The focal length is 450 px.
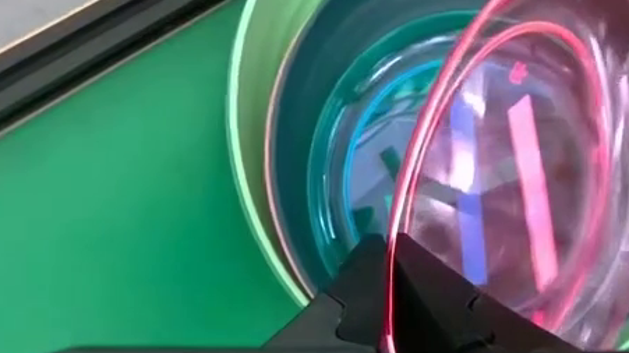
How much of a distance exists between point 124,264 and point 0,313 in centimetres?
5.1

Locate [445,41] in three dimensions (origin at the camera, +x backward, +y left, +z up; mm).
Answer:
(-192, -57, 58)

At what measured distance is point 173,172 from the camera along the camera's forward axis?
21.3cm

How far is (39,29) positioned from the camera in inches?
7.46

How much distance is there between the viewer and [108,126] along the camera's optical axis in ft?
0.680

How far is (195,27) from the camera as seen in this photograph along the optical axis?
21.9cm

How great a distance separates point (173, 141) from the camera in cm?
21.5

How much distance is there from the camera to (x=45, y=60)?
0.191m

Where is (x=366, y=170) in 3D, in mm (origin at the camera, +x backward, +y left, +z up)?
(-185, -22, 2)

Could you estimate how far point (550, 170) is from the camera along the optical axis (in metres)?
0.149

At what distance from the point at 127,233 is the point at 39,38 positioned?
8.8 centimetres

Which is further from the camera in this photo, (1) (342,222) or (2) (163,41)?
(2) (163,41)

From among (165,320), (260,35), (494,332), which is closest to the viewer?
(494,332)

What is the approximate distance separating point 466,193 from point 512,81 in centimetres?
3.9

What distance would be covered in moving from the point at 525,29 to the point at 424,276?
0.323 ft

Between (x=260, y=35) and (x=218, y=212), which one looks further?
(x=218, y=212)

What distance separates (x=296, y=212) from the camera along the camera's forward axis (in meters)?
0.182

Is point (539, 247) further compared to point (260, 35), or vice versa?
point (260, 35)

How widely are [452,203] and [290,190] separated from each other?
70 millimetres

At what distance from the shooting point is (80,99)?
205mm

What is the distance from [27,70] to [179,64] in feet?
0.198

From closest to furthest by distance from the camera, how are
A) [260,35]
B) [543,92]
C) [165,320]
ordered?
[543,92]
[260,35]
[165,320]

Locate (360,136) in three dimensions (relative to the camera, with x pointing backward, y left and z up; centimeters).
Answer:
(-18.6, -1.9, 1.7)
